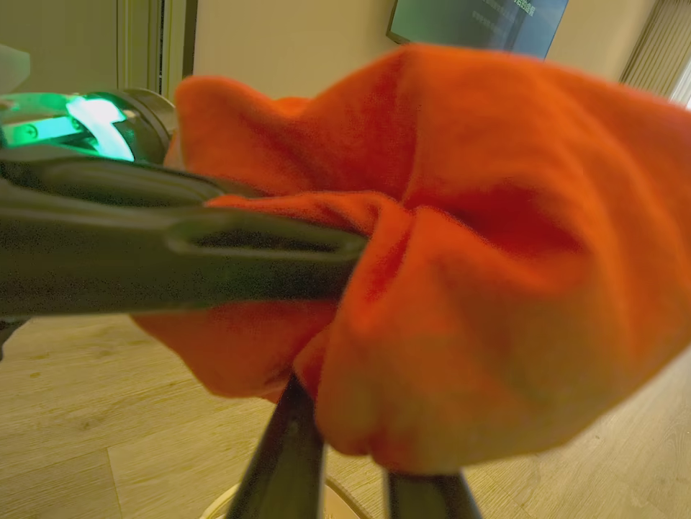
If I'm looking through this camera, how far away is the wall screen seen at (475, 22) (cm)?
Around 162.7 cm

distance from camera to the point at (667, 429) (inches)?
Around 39.7 in

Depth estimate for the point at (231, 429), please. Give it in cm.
Around 67.7 cm

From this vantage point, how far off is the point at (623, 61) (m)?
Around 2.743 m

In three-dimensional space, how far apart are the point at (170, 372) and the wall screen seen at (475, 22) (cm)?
Around 186.6 cm

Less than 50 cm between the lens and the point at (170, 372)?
No

